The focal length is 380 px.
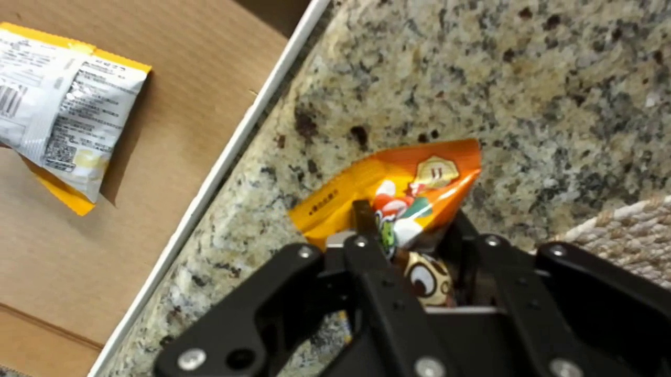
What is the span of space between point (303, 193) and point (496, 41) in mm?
107

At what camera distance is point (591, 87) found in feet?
0.579

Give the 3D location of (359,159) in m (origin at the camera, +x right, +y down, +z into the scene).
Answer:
(0.009, -0.012, 0.163)

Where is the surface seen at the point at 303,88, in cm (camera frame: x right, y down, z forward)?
(-1.5, -4.3, 16.5)

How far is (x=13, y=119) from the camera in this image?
225mm

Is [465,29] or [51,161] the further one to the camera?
[51,161]

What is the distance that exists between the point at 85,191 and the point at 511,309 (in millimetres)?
269

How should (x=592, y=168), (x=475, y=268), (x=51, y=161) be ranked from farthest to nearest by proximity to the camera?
(x=51, y=161) > (x=592, y=168) > (x=475, y=268)

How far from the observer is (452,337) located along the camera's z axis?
8.8 centimetres

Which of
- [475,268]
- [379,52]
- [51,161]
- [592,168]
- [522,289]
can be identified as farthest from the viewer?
[51,161]

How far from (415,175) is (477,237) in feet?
0.107

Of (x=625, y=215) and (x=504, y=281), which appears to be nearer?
(x=504, y=281)

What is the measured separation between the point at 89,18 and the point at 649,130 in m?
0.327

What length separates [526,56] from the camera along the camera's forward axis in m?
0.170

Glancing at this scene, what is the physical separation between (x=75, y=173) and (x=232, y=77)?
0.119 meters

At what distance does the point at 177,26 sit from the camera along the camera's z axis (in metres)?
0.255

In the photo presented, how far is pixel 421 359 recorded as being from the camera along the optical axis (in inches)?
2.78

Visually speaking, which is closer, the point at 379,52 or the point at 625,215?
the point at 379,52

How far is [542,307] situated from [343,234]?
76 mm

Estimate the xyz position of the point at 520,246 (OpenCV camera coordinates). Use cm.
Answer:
(9.0, 2.8, 19.0)

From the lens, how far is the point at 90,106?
0.241m

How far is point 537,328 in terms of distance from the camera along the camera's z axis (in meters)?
0.081

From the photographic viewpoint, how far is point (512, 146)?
178 mm
